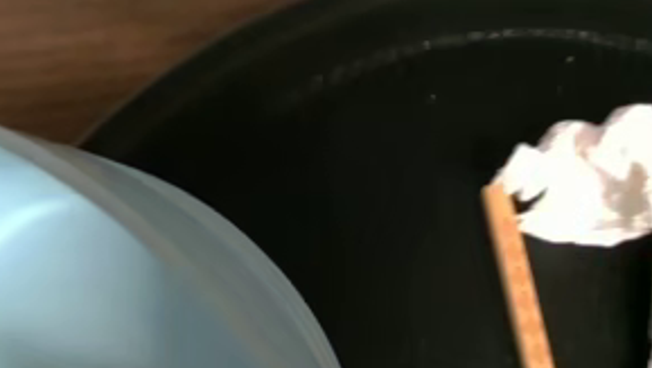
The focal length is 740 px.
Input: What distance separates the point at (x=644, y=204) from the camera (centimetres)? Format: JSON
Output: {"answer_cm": 17.6}
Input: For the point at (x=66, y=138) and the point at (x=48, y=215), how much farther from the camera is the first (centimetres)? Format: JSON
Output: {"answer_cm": 7.6}
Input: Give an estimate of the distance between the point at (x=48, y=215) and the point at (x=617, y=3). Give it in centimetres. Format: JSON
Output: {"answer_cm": 18.5}
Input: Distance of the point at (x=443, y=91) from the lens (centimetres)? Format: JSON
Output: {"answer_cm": 22.7}
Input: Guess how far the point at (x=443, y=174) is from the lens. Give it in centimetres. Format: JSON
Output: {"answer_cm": 21.6}
